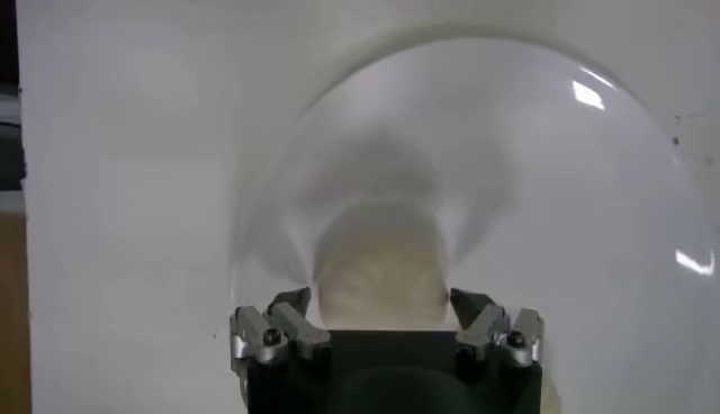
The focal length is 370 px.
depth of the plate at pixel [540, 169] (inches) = 9.6
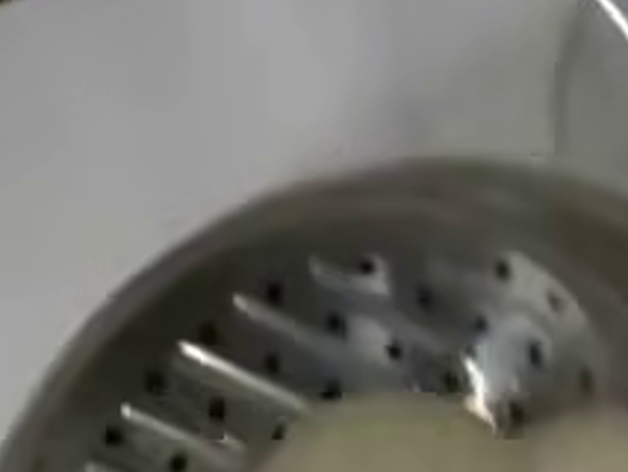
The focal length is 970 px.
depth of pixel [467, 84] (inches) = 20.4
